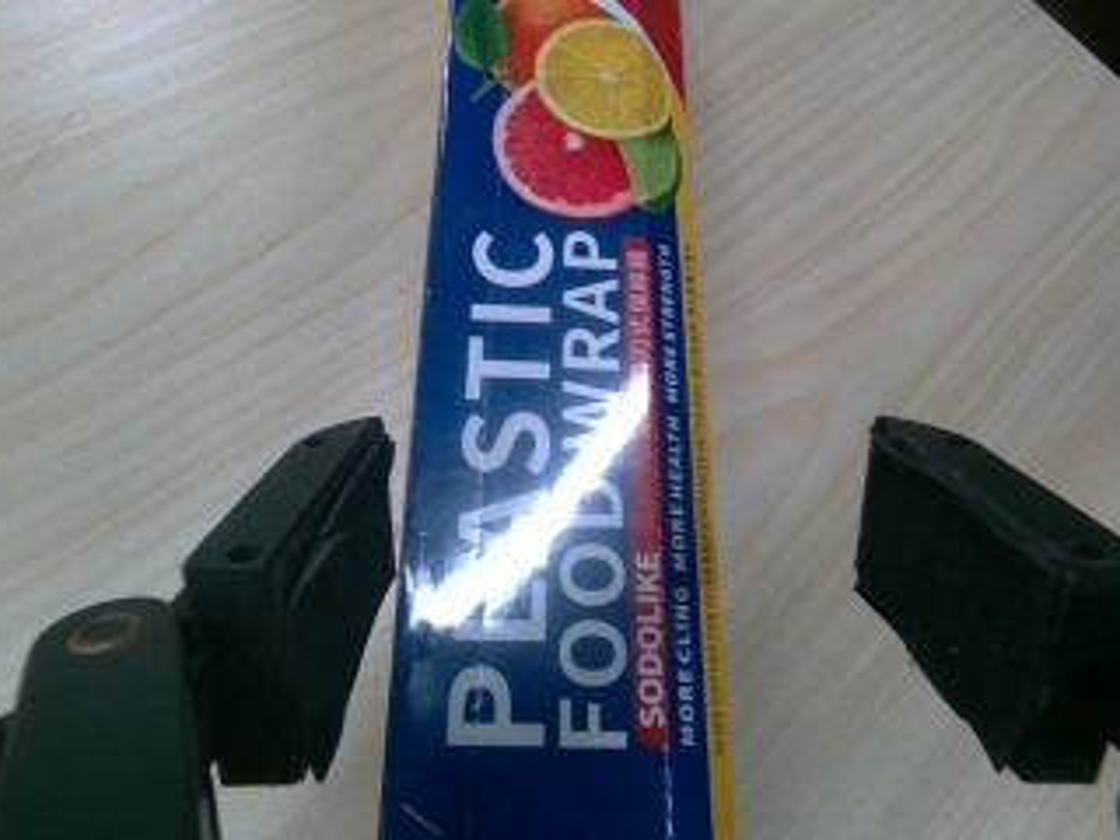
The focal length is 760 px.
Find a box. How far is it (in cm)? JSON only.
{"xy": [554, 708], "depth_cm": 10.6}
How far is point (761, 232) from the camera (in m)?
0.211
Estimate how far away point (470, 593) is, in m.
0.107
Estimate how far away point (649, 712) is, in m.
0.107
